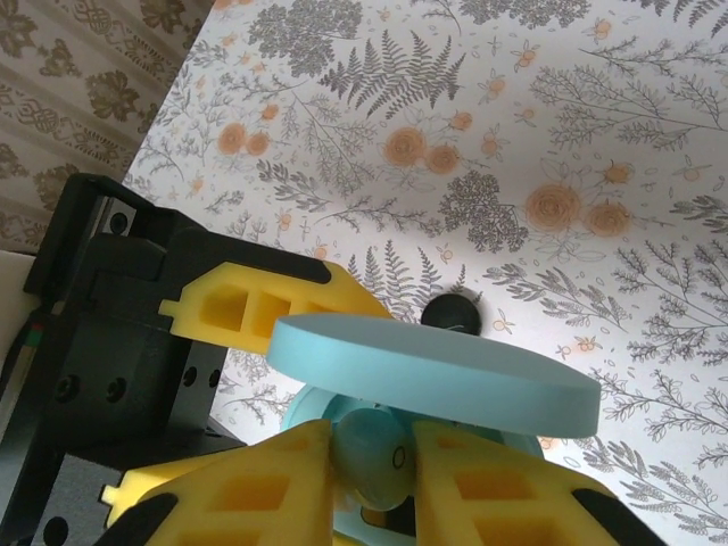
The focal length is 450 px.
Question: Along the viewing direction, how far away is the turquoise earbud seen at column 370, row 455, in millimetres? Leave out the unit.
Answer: 80

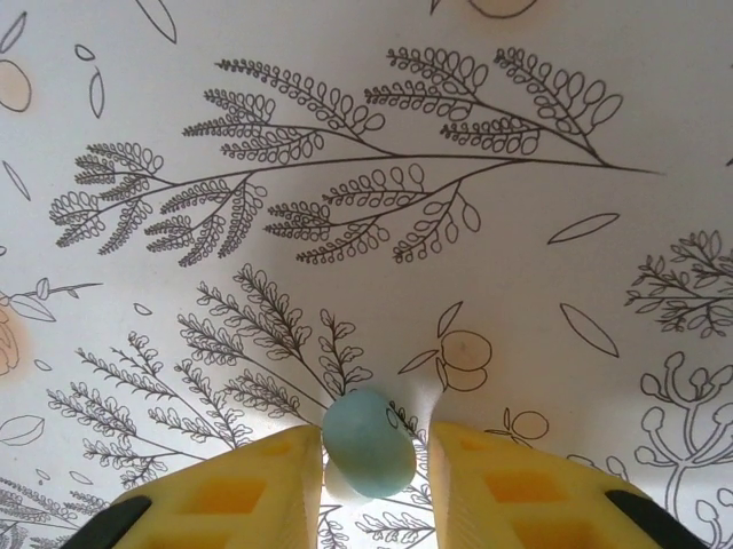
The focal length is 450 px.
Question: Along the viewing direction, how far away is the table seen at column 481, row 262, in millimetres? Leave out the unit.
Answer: 77

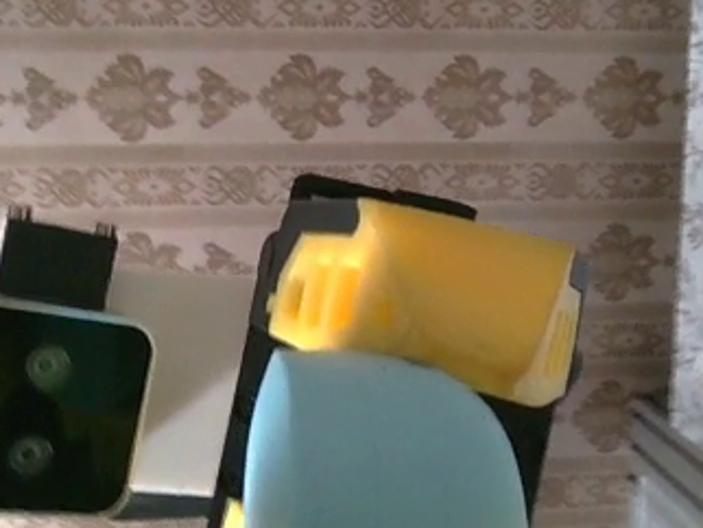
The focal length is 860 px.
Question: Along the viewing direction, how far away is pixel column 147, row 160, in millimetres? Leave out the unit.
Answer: 694

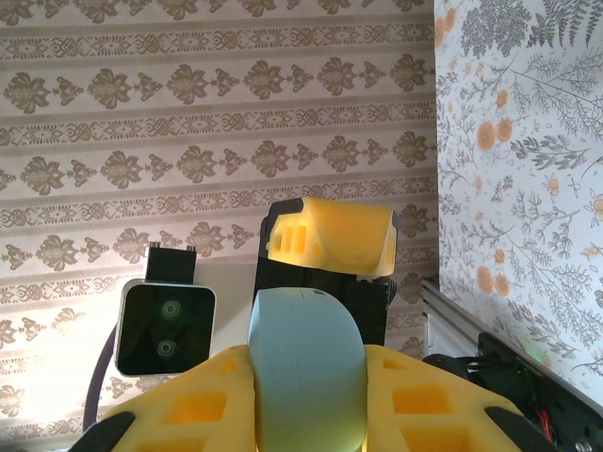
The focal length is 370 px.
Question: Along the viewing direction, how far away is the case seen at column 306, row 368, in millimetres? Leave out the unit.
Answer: 76

